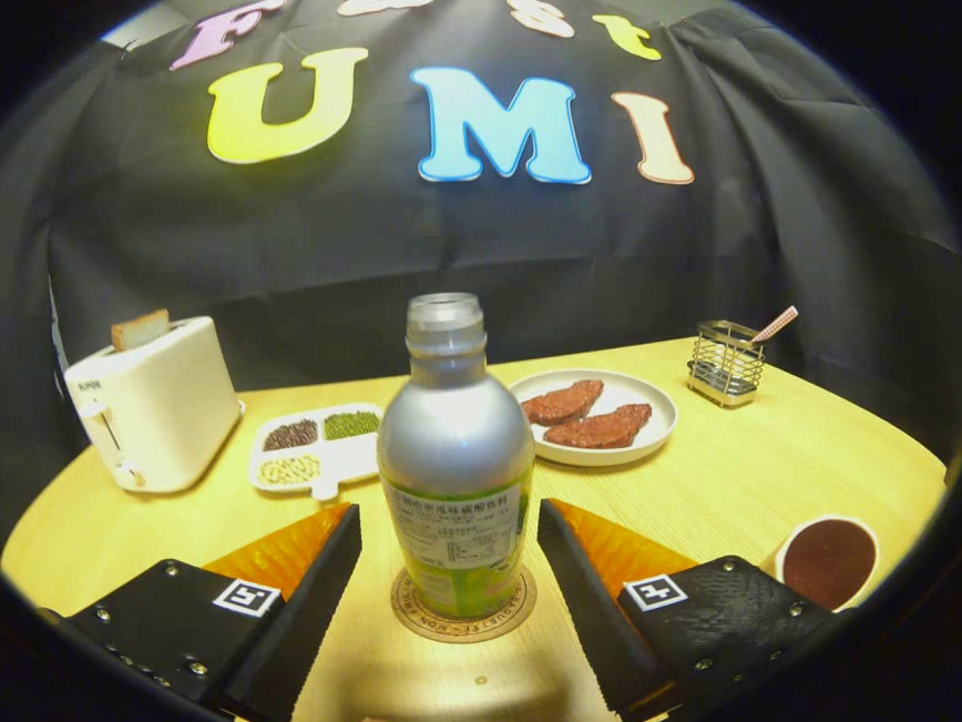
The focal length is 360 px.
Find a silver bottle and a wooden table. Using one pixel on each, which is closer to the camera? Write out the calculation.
Silver bottle: at (456, 457), depth ≈ 10.6 cm
Wooden table: at (749, 474), depth ≈ 24.0 cm
Comparison: 10.6 < 24.0
Closer to the camera: silver bottle
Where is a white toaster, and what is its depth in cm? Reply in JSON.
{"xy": [156, 402], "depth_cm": 24.5}
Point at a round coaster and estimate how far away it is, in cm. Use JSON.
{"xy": [464, 631], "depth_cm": 14.9}
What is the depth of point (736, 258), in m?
0.733
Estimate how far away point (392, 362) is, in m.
0.632
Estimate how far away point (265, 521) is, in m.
0.245
